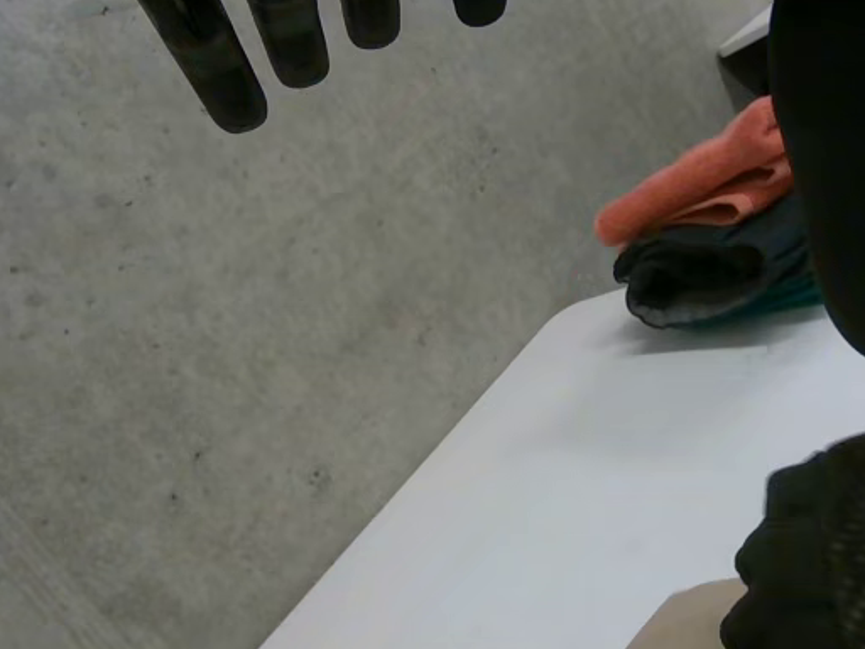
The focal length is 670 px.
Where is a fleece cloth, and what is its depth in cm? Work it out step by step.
Location: (690, 274)
Edges: (704, 227), (723, 319)
Size in the image = sqrt((723 - 704)^2 + (319 - 227)^2) = 94 px
Physical size ≈ 8.3 cm
Depth = focal length * physical size / size in the image = 670 * 8.3 / 94 = 59.2 cm
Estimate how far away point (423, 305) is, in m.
0.813
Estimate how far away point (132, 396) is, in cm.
56.9
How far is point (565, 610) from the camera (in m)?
0.406
